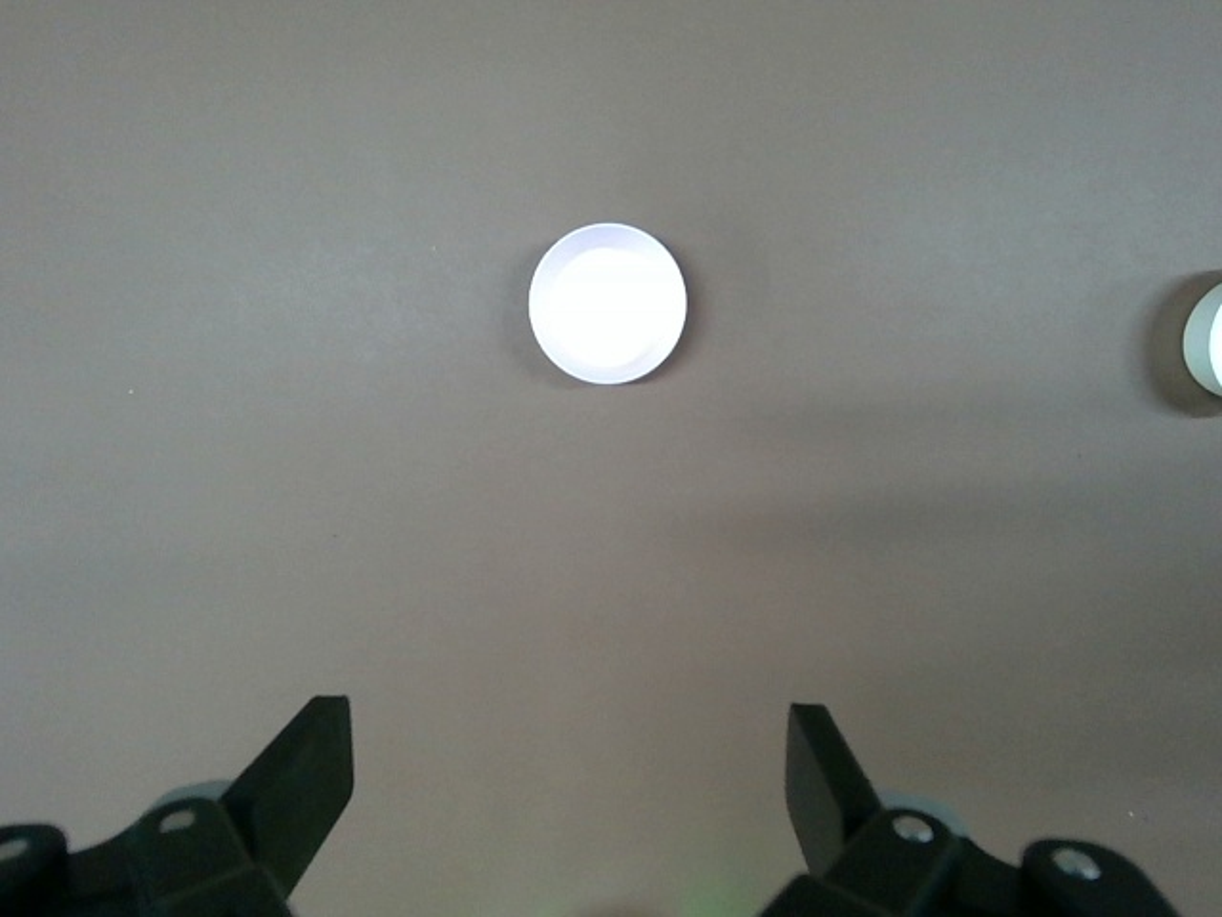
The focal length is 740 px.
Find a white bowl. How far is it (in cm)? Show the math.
Pixel: (608, 297)
Edge pixels: (608, 224), (608, 383)
Size in the image = 383 - 224 = 159 px
Actual size ≈ 12.3 cm
Depth = focal length × actual size / size in the image = 740 × 12.3 / 159 = 57.2 cm
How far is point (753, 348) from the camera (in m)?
0.603
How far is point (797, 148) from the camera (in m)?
0.577
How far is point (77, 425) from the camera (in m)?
0.615
